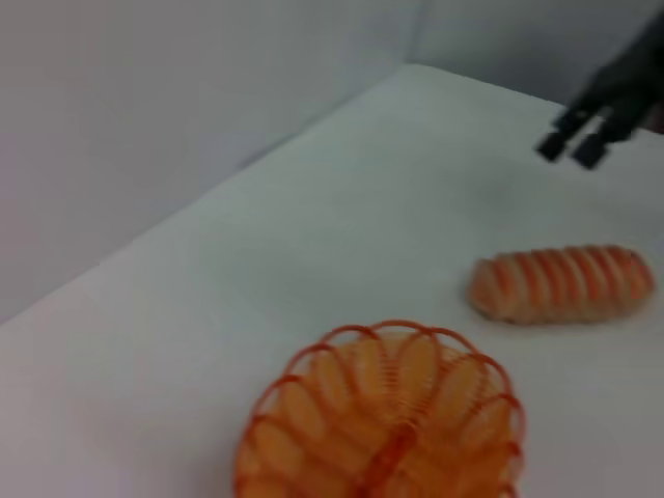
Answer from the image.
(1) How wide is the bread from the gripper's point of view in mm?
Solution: Around 55mm.
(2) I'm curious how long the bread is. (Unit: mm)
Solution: Around 134mm.
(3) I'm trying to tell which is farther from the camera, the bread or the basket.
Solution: The bread.
